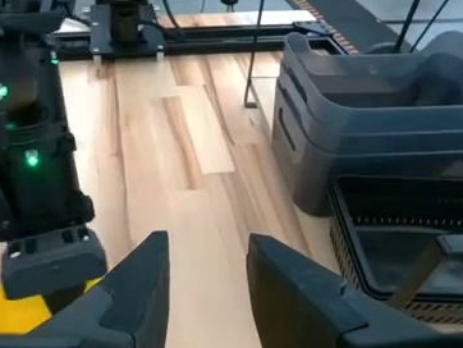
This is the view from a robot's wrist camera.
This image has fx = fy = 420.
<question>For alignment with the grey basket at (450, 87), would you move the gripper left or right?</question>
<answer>Right.</answer>
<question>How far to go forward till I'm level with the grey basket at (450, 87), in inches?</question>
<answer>13.6 in.</answer>
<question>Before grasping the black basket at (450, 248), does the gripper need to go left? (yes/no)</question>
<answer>No.</answer>
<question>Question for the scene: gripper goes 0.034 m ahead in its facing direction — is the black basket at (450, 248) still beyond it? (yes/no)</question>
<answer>Yes.</answer>
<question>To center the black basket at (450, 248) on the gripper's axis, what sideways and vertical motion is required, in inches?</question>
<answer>Right: 5.0 in / down: 1.9 in.</answer>
